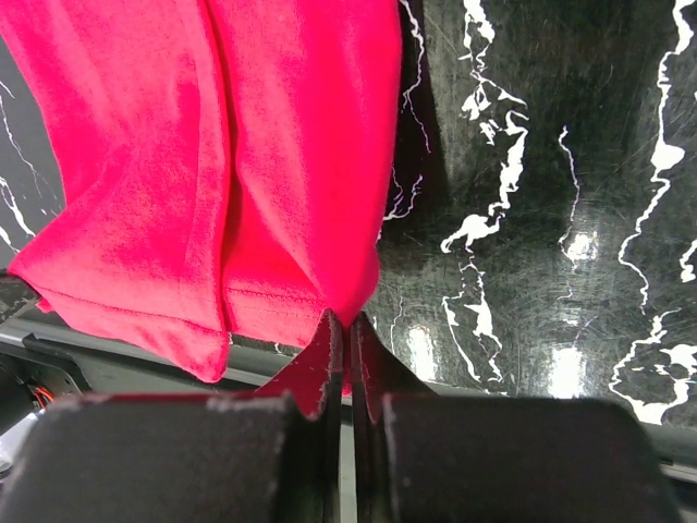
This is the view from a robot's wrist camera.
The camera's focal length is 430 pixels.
Q1. Depth to the red t-shirt seen at (240, 153), please.
A1. Roughly 15.7 centimeters.

Q2. Tell me whether the spot at (543, 58) is closer to the camera than the spot at (144, 288).
A2. Yes.

Q3. What distance is the spot at (366, 386) from the camera at?
A3. Roughly 8.3 centimeters.

Q4. For this image, determine the depth of the spot at (463, 134).
A4. Roughly 13.4 centimeters.

Q5. Out of the spot at (497, 41) and the spot at (301, 160), which is closer in?
A5. The spot at (497, 41).

Q6. In three-dimensional space, how far apart are the red t-shirt seen at (240, 153) and the spot at (543, 58)?
A6. Roughly 10.4 centimeters.

Q7. How far from the camera would you say the spot at (384, 88) is?
A7. Roughly 13.1 centimeters.

